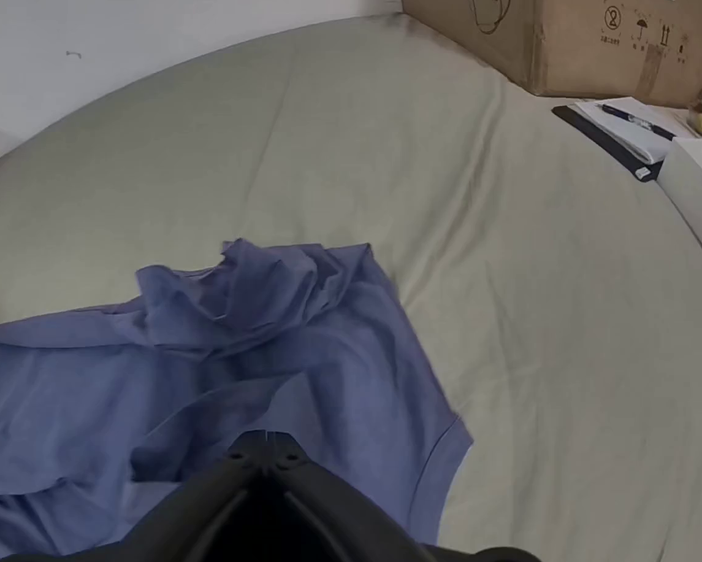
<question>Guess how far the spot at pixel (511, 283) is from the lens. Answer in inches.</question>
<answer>~9.9 inches</answer>
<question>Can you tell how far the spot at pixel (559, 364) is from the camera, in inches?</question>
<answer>~8.4 inches</answer>
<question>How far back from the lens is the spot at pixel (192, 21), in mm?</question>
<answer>~687 millimeters</answer>
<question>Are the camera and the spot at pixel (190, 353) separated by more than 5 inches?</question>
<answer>yep</answer>
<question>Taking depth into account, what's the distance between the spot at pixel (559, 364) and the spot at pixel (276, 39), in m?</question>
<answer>~0.868 meters</answer>
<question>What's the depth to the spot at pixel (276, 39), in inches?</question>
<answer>~28.1 inches</answer>
